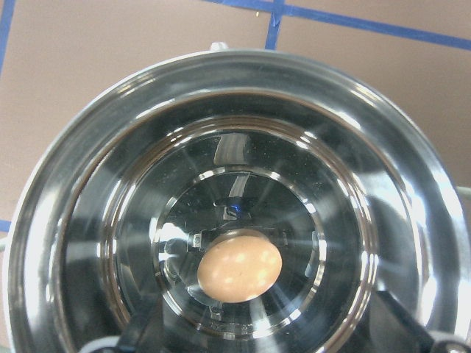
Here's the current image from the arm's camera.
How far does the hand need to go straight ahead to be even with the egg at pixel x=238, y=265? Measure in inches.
2.7 in
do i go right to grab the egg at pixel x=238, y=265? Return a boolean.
false
